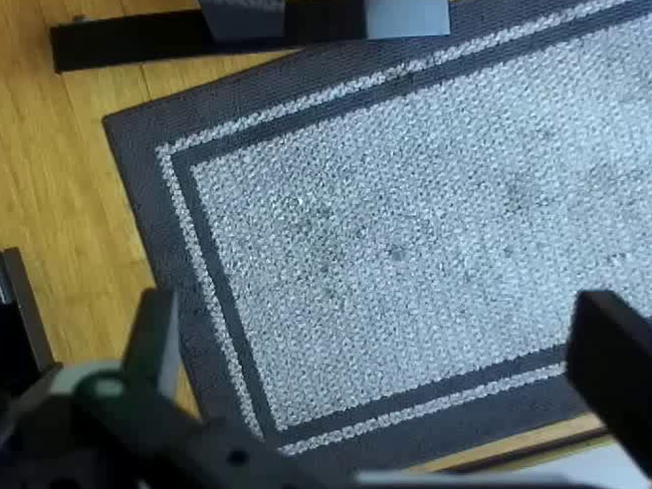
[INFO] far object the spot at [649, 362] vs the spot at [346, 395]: the spot at [346, 395]
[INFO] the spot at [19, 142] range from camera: 1.2 metres
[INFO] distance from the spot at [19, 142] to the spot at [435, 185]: 0.7 metres
